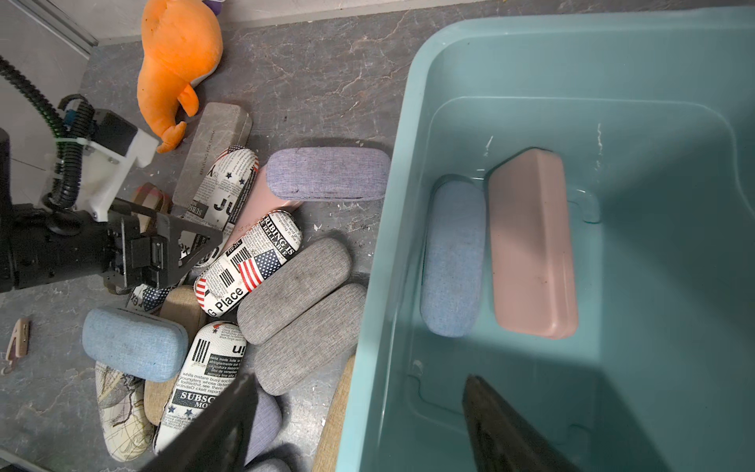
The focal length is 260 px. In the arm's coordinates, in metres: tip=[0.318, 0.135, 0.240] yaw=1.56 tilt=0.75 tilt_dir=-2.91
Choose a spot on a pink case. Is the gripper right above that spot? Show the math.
Pink case: pixel (528, 207)
Where the gripper would land: (388, 357)
Offset right in the image ≈ 0.120 m
Offset up in the image ≈ 0.112 m
Image right, in the arm's axes = (cos(yaw), sin(yaw)) = (cos(1.56), sin(1.56)) = (0.011, 1.000)
Image up, in the arm's axes = (-sin(yaw), cos(yaw)) = (-1.000, 0.011)
Move = offset right * image right + offset up * image up = 0.120 * (0.011, 1.000) + 0.112 * (-1.000, 0.011) = (-0.111, 0.121) m
Target = tip + move = (0.318, 0.135) + (-0.111, 0.121) = (0.207, 0.256) m
Distance to move = sqrt((-0.111)^2 + 0.121^2) = 0.164 m
Lined up (within 0.02 m)? 0.164 >= 0.02, so no
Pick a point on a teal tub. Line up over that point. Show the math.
Teal tub: pixel (627, 92)
Where the gripper would land: (388, 357)
Offset right in the image ≈ 0.168 m
Offset up in the image ≈ 0.165 m
Image right, in the arm's axes = (cos(yaw), sin(yaw)) = (cos(1.56), sin(1.56)) = (0.011, 1.000)
Image up, in the arm's axes = (-sin(yaw), cos(yaw)) = (-1.000, 0.011)
Move = offset right * image right + offset up * image up = 0.168 * (0.011, 1.000) + 0.165 * (-1.000, 0.011) = (-0.163, 0.170) m
Target = tip + move = (0.318, 0.135) + (-0.163, 0.170) = (0.155, 0.305) m
Distance to move = sqrt((-0.163)^2 + 0.170^2) = 0.236 m
Lined up before moving (within 0.02 m)? 0.236 >= 0.02, so no
